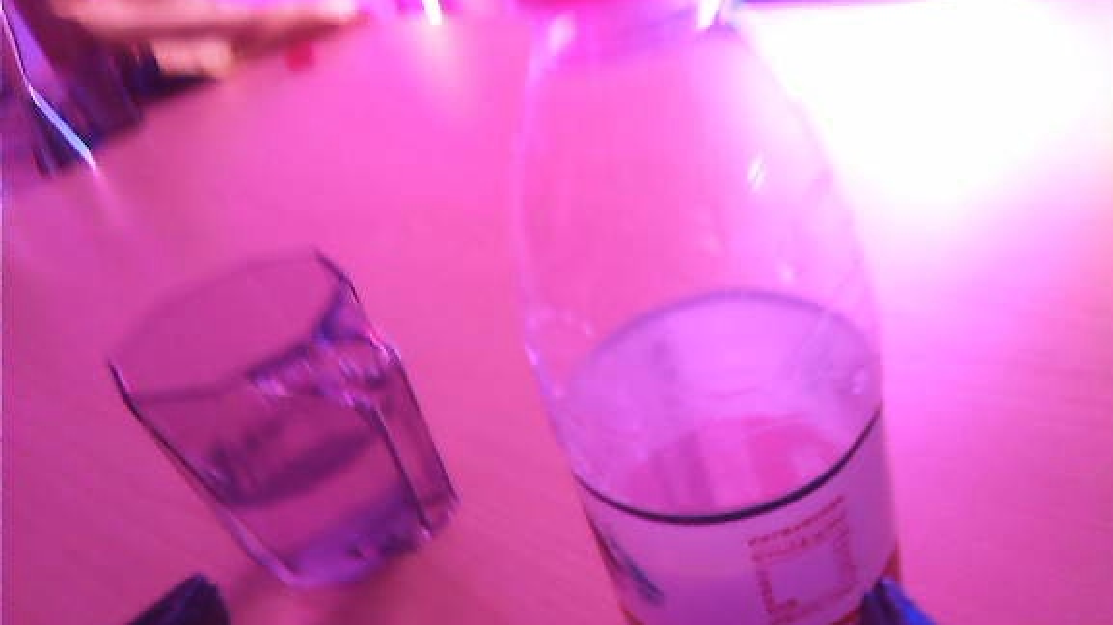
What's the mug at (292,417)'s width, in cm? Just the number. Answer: 7.9
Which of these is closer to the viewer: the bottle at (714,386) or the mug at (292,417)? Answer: bottle
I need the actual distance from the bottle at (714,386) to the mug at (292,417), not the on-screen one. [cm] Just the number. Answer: 17.9
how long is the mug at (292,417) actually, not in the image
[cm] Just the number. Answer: 12.4
